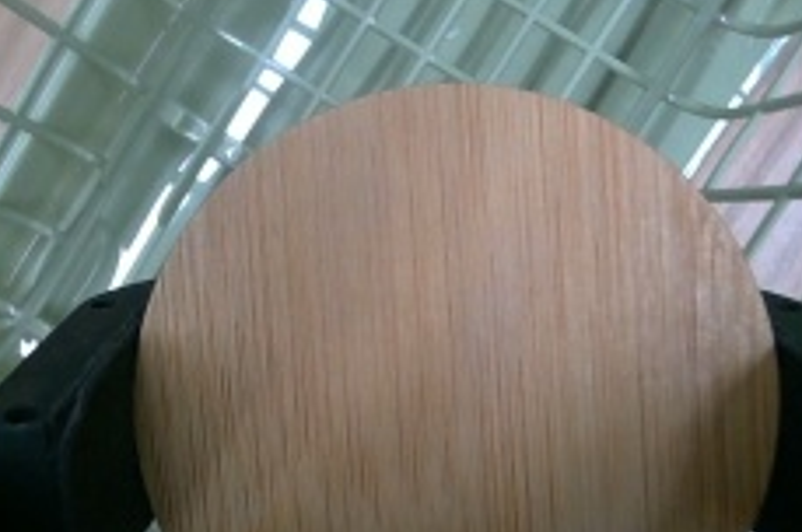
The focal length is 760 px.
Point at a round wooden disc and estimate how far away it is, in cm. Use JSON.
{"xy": [457, 379], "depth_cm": 7.1}
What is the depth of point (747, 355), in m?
0.070
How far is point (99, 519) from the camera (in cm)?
7.1
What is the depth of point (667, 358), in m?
0.070
